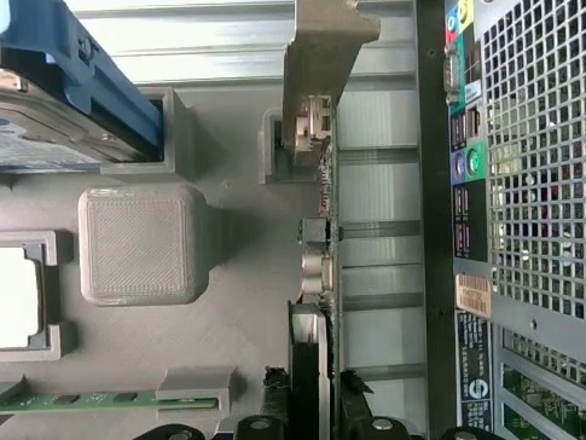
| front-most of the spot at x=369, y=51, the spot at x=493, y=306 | the spot at x=493, y=306 |
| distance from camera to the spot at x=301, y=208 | 25.5 centimeters |
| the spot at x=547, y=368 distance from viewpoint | 17.2 centimeters |
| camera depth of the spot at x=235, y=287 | 25.1 centimeters |
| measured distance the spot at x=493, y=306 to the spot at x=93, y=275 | 16.4 centimeters |
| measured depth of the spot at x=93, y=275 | 11.1 centimeters |
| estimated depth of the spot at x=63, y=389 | 24.4 centimeters |
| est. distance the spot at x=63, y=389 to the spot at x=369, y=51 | 24.5 centimeters |
